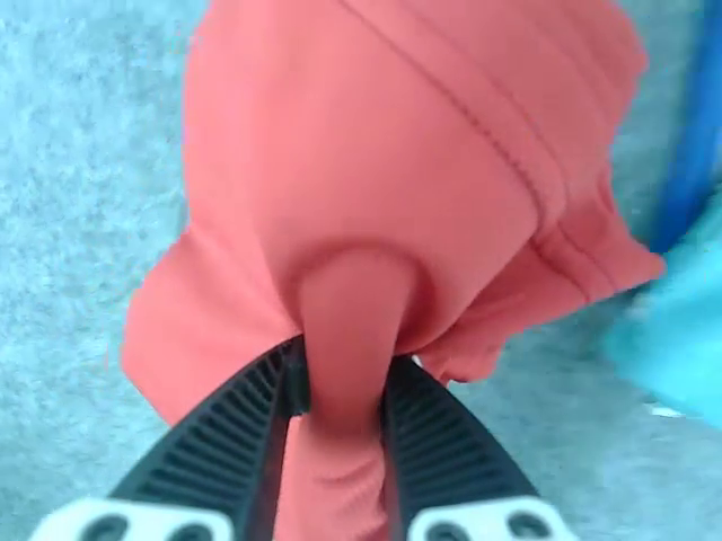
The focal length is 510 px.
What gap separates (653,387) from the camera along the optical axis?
7.43 inches

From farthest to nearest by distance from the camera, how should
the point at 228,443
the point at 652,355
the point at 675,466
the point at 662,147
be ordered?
the point at 675,466, the point at 662,147, the point at 652,355, the point at 228,443

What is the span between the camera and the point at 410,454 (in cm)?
9.2

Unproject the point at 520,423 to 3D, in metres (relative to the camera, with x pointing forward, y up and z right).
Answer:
(0.256, -0.076, 0.074)

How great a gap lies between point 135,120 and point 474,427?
212 millimetres

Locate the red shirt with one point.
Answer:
(372,169)

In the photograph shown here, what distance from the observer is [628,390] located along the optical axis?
0.25 metres

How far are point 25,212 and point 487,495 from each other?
25.7cm

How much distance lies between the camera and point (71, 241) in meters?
0.25

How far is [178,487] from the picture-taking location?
0.08 meters

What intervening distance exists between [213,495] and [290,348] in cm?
5.0

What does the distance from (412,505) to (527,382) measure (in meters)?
0.18

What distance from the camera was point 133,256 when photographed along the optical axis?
0.814 feet

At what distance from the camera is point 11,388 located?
0.27m

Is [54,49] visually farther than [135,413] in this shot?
No

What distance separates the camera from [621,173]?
22.6cm

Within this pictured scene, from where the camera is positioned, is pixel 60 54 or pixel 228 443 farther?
pixel 60 54

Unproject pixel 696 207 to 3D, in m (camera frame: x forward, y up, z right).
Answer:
(0.208, 0.026, 0.132)
